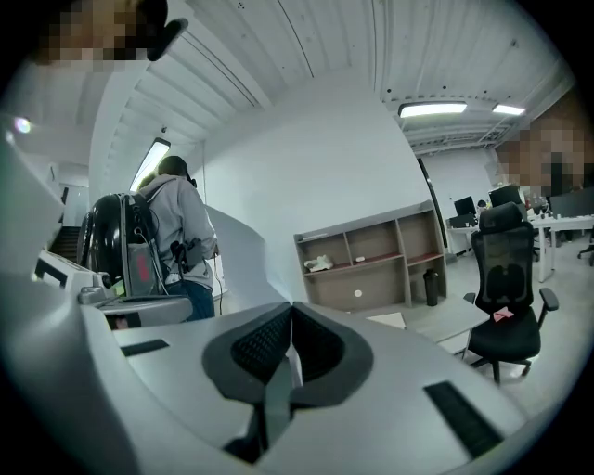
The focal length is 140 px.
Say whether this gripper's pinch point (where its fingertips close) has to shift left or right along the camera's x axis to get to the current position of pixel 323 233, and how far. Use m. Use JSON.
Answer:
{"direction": "right", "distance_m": 0.194}

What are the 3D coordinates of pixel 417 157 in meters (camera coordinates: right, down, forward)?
(2.769, -1.776, 2.379)

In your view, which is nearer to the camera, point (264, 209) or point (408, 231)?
point (408, 231)

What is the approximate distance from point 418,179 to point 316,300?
1114 mm

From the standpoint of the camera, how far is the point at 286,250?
107.9 cm

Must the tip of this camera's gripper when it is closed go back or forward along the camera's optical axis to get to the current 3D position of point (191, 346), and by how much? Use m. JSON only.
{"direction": "back", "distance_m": 0.070}

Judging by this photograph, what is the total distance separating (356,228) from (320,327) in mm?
789

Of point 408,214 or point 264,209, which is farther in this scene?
point 264,209

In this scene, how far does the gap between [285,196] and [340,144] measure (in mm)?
585

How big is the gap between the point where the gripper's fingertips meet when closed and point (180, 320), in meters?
0.131

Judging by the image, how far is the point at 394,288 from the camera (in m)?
0.789

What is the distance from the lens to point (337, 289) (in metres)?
0.930

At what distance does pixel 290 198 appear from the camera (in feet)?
3.510

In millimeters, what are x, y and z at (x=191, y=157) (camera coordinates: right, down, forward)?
(-1514, -1121, 1601)

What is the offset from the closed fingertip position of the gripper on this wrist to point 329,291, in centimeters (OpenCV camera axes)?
(24.1, 35.7, 84.4)

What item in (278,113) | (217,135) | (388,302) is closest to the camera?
(388,302)

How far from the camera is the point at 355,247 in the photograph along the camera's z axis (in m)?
0.893

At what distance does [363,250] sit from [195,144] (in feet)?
7.913

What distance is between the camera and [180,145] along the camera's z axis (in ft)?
4.649

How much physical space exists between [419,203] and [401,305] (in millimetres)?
665

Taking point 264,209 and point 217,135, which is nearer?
point 264,209

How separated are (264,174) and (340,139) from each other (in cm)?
68.9

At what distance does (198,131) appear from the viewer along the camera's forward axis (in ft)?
4.422

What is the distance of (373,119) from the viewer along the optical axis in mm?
828

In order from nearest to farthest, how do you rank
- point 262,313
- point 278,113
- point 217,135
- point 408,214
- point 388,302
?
1. point 262,313
2. point 408,214
3. point 388,302
4. point 278,113
5. point 217,135

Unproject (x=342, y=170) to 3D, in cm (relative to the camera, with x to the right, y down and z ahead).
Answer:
(33.3, -46.1, 92.6)

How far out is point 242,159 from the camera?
1.251 m
